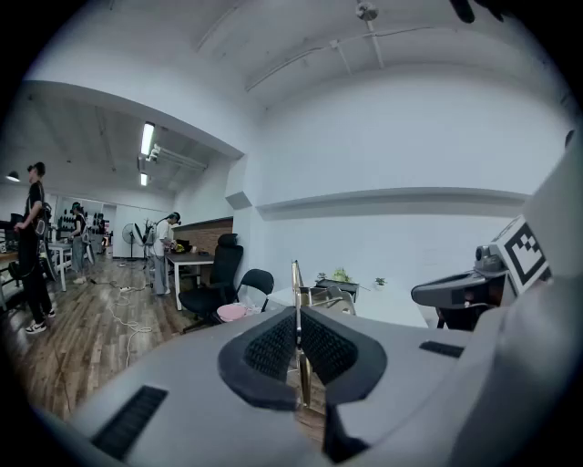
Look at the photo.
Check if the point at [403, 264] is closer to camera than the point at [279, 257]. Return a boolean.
True
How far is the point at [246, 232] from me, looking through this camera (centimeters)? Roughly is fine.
154
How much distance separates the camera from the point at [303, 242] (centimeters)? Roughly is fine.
132
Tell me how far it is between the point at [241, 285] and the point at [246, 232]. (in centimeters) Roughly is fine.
62
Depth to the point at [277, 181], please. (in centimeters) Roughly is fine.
138
